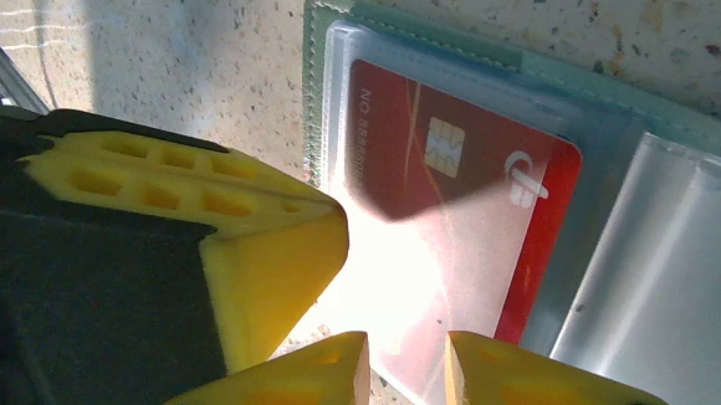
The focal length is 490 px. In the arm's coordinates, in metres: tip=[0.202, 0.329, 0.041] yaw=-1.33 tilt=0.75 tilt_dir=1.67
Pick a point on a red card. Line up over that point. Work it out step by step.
Red card: pixel (460, 183)
Where the gripper would land: (472, 305)
Gap right in the image ≈ -0.003 m
Gap up in the image ≈ 0.029 m
Image right, in the arm's axes = (cos(yaw), sin(yaw)) = (cos(-1.33), sin(-1.33)) = (0.238, -0.971)
Image up, in the arm's axes = (-sin(yaw), cos(yaw)) = (0.971, 0.238)
Move = gap right · image right + gap up · image up = -0.003 · (0.238, -0.971) + 0.029 · (0.971, 0.238) = (0.027, 0.010) m
New position = tip + move = (0.202, 0.329) + (0.027, 0.010) = (0.229, 0.339) m
Length of the move = √(0.027² + 0.010²) = 0.029 m
Lined up already (within 0.02 m)? 0.029 ≥ 0.02, so no
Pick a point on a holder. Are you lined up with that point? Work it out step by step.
Holder: pixel (326, 46)
Where the gripper would land: (472, 305)
Gap right in the image ≈ -0.048 m
Gap up in the image ≈ 0.053 m
Image right, in the arm's axes = (cos(yaw), sin(yaw)) = (cos(-1.33), sin(-1.33)) = (0.238, -0.971)
Image up, in the arm's axes = (-sin(yaw), cos(yaw)) = (0.971, 0.238)
Move = gap right · image right + gap up · image up = -0.048 · (0.238, -0.971) + 0.053 · (0.971, 0.238) = (0.040, 0.059) m
New position = tip + move = (0.202, 0.329) + (0.040, 0.059) = (0.242, 0.388) m
Length of the move = √(0.040² + 0.059²) = 0.071 m
Lined up (within 0.02 m)? 0.071 ≥ 0.02, so no
